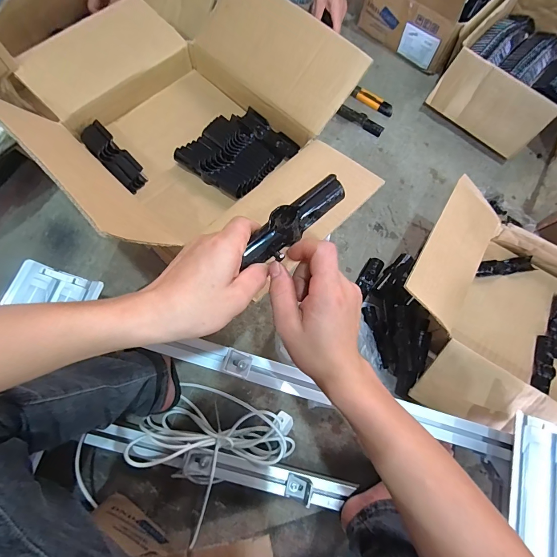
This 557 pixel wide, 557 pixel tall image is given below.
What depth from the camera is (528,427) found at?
48.9 centimetres

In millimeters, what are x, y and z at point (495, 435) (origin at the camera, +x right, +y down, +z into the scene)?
(343, 248, 529)

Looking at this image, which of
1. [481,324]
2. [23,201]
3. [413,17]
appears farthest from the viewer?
[413,17]

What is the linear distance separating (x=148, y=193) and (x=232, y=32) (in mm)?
327

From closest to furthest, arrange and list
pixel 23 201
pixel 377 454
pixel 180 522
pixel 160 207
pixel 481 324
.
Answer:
pixel 377 454
pixel 160 207
pixel 180 522
pixel 481 324
pixel 23 201

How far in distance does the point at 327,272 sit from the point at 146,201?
383 millimetres

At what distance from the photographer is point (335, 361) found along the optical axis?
0.929 ft

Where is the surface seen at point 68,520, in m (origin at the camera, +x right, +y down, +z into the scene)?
(-0.201, 0.231, 0.320)

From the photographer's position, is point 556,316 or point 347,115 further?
point 347,115

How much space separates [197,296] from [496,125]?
2.973 ft

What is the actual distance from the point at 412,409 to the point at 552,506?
0.211 m

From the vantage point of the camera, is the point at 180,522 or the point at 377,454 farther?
the point at 180,522

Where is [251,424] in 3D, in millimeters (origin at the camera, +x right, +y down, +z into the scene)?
(-52, 275, 632)

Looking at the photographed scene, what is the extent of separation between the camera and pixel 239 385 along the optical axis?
67.0 centimetres

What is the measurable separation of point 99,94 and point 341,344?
1.945 feet

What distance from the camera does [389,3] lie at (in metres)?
0.881

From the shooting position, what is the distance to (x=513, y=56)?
2.932 feet

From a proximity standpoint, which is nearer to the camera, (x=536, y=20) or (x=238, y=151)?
(x=238, y=151)

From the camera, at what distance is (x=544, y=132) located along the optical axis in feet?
2.875

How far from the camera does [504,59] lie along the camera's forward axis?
87.3 cm

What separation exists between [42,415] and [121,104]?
1.698 feet

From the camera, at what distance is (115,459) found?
2.031ft

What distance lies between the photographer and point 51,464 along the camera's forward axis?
0.659 m
